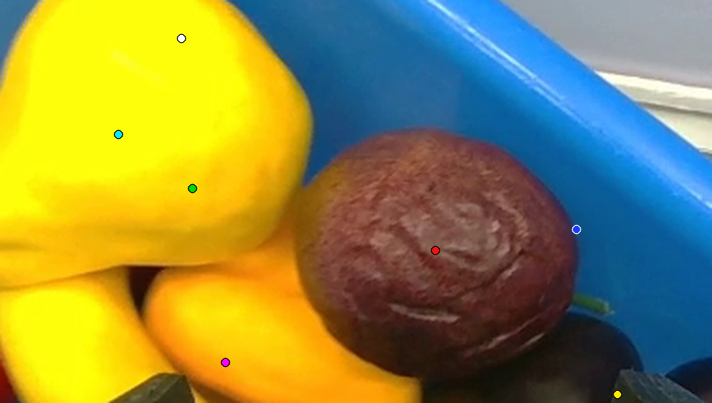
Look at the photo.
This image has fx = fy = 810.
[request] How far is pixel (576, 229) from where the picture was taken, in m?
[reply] Estimated at 0.192 meters.
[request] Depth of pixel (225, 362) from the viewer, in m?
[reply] Pixel (225, 362) sits about 0.201 meters away.
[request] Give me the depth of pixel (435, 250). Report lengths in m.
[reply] The camera is 0.161 meters from pixel (435, 250).
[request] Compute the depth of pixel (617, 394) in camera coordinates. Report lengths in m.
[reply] 0.141 meters or so.
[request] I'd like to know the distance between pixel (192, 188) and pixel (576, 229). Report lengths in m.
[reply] My estimate is 0.089 meters.
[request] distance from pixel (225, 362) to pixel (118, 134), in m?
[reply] Looks like 0.063 meters.
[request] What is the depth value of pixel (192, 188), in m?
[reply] Approximately 0.177 meters.
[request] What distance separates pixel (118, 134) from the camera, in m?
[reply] Roughly 0.170 meters from the viewpoint.
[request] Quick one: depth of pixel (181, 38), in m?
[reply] About 0.175 meters.
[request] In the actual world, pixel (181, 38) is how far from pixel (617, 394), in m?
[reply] I'd say 0.112 meters.
